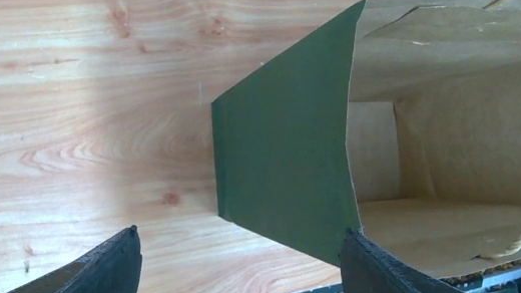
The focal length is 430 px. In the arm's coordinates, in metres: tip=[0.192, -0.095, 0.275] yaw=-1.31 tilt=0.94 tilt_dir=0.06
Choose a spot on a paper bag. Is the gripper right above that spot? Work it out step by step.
Paper bag: at (456, 111)
Spot straight below the gripper: (164, 211)
Gap right in the image: about 0.246 m
Gap up in the image: about 0.092 m
Image right, in the arm's axes = (cos(yaw), sin(yaw)) = (cos(-1.31), sin(-1.31)) = (0.258, -0.966)
Image up, in the arm's axes = (-sin(yaw), cos(yaw)) = (0.966, 0.258)
Move = gap right * image right + gap up * image up = 0.246 * (0.258, -0.966) + 0.092 * (0.966, 0.258) = (0.152, -0.214) m
Target = tip + move = (0.192, -0.095) + (0.152, -0.214) = (0.344, -0.309) m
Distance to move = sqrt(0.152^2 + (-0.214)^2) = 0.262 m
Lined up (within 0.02 m)? 0.262 >= 0.02, so no
